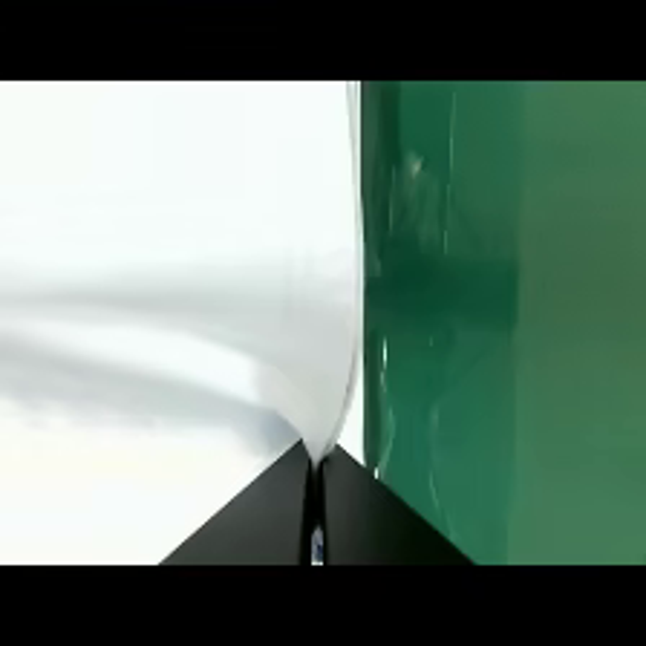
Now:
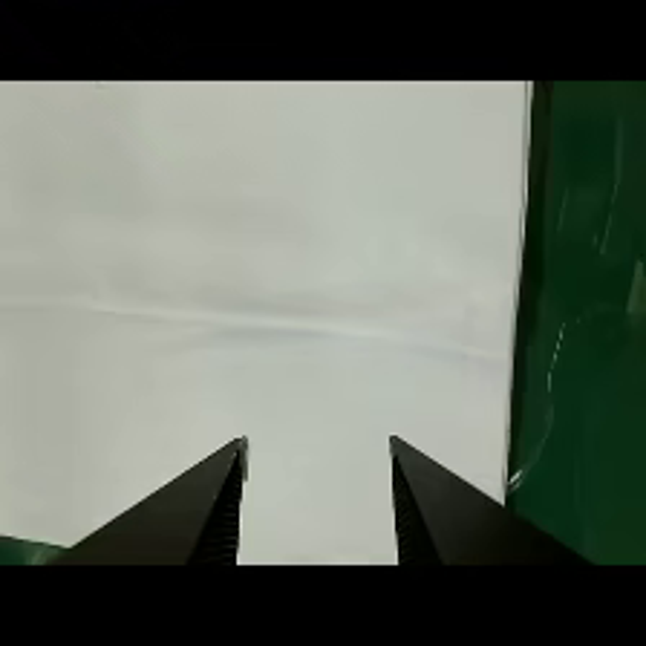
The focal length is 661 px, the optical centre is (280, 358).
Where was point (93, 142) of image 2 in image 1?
out of view
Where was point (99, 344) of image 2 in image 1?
out of view
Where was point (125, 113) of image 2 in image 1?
out of view
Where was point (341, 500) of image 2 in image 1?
out of view
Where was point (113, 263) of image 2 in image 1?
out of view
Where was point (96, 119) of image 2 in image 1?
out of view
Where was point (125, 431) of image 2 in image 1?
out of view
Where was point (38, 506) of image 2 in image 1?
out of view
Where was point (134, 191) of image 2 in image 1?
out of view
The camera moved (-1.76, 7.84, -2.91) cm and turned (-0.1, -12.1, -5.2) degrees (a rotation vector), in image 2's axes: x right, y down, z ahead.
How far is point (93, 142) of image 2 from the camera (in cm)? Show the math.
Match in image 1: out of view, so can't triangulate
Depth ≈ 35.5 cm
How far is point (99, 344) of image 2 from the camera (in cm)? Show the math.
Match in image 1: out of view, so can't triangulate
Depth ≈ 39.3 cm
